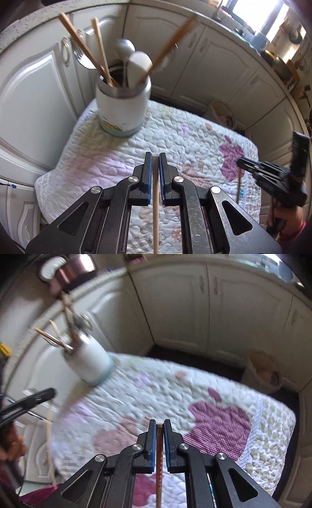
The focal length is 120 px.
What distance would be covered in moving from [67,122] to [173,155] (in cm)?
43.6

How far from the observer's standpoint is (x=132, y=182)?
3.03 inches

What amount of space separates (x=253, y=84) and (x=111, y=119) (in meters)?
0.973

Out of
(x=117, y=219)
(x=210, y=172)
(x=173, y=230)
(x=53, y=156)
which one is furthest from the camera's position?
(x=53, y=156)

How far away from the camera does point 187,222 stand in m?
0.045

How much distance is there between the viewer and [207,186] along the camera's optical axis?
235 mm

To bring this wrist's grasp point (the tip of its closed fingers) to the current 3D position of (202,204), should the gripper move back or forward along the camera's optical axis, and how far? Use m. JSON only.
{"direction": "back", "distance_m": 0.066}

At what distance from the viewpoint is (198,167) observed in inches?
10.03

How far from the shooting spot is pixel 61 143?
15.24 inches

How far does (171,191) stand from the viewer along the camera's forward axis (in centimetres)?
7.3

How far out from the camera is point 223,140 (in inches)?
12.19

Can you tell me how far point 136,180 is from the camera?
78 mm

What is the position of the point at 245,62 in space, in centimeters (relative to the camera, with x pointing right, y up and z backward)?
(58.8, 42.1, -52.6)

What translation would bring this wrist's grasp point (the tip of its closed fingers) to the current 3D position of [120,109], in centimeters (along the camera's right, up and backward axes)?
(-5.2, 6.2, -4.6)

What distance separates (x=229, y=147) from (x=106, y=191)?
0.349 meters

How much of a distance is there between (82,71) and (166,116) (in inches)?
15.48

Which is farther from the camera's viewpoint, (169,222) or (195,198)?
(169,222)

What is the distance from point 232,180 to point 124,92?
1.102 ft

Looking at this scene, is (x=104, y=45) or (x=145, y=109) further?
(x=104, y=45)

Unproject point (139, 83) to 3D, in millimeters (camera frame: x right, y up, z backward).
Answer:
(-22, 66, -167)

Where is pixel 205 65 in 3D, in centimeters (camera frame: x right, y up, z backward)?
(33.5, 40.5, -65.1)

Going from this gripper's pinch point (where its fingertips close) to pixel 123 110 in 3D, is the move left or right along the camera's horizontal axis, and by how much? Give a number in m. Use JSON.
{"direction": "left", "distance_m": 0.047}

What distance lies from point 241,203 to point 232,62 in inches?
30.00

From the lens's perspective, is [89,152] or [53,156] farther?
[53,156]

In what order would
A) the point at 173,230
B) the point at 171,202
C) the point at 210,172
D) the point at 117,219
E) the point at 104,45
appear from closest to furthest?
1. the point at 117,219
2. the point at 171,202
3. the point at 173,230
4. the point at 210,172
5. the point at 104,45

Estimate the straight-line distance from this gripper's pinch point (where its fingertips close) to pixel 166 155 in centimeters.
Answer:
12.5

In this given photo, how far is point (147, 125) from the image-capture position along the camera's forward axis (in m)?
0.277
